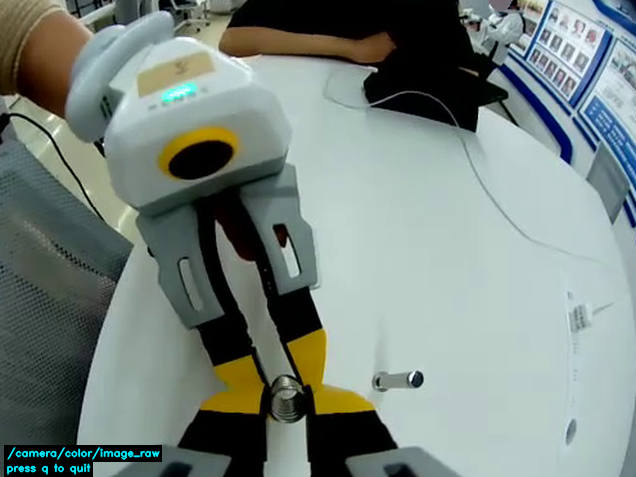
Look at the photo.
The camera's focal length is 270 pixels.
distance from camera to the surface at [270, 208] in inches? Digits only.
5.1
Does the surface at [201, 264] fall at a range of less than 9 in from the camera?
yep
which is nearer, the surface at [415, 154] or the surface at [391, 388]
surface at [391, 388]
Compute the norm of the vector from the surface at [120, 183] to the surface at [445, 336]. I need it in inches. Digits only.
10.4
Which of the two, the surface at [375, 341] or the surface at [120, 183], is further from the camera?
surface at [375, 341]
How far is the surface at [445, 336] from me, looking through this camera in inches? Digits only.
8.8
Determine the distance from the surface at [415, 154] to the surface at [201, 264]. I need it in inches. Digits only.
12.9
